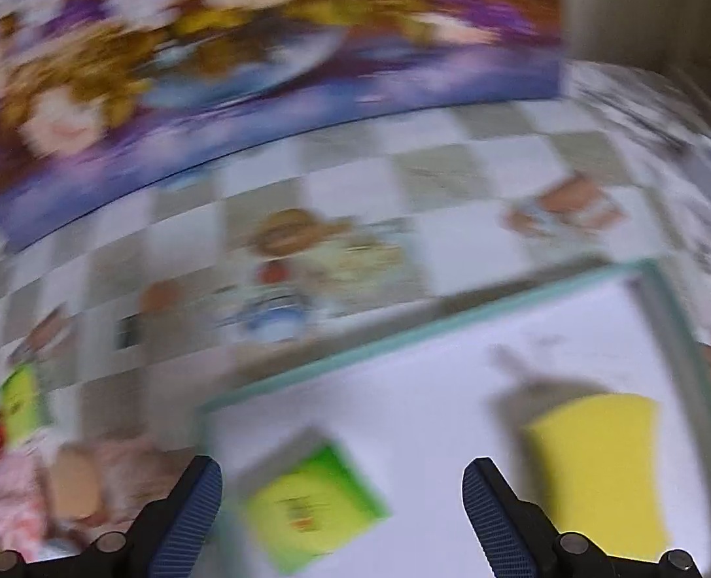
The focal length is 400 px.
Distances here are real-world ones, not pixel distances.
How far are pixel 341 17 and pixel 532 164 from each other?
0.602 feet

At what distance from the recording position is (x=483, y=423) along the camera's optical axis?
20.3cm

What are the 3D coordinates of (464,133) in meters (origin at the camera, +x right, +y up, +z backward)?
(0.088, 0.129, -0.303)

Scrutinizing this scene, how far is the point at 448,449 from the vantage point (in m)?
0.199

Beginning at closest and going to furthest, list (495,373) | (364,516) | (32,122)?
(364,516), (495,373), (32,122)

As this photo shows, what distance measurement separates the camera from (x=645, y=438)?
0.576ft

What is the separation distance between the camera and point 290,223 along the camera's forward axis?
0.926 ft

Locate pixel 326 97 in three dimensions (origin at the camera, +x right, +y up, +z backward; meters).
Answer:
(-0.022, 0.160, -0.305)

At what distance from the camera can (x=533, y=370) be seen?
213 millimetres

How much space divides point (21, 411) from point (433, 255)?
32.8cm

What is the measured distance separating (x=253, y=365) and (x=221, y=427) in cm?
4.3

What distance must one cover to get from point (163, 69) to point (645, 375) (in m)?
0.405

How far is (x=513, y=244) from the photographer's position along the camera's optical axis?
253 millimetres

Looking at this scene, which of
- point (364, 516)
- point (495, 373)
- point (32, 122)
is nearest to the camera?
point (364, 516)

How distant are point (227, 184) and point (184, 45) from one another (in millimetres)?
125

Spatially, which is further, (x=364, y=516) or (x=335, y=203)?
(x=335, y=203)

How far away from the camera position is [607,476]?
0.557 ft

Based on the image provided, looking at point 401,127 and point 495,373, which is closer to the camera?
point 495,373

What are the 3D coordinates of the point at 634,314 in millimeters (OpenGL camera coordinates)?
(184, -9, -219)

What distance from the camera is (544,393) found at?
206mm

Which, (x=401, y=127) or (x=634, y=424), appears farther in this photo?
(x=401, y=127)

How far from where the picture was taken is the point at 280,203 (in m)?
0.293

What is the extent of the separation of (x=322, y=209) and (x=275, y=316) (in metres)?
0.086
